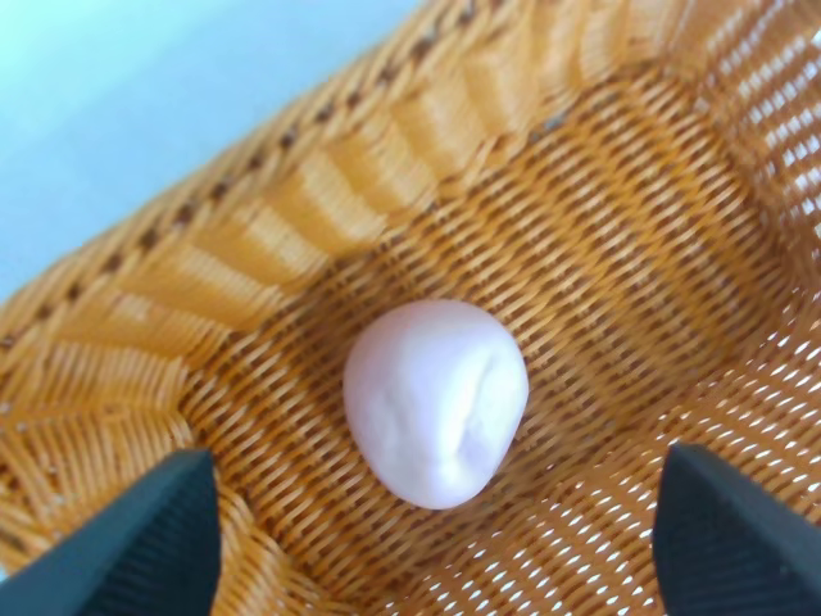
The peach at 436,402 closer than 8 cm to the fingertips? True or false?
false
